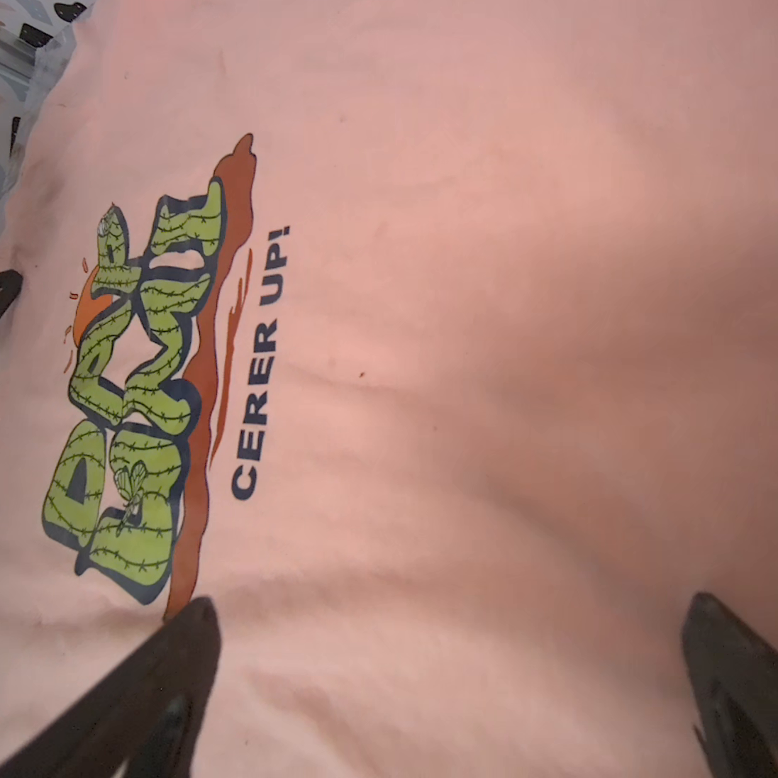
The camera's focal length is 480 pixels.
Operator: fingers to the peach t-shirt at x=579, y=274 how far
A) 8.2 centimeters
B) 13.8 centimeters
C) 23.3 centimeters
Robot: A
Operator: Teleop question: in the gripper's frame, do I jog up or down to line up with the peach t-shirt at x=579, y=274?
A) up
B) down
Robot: A
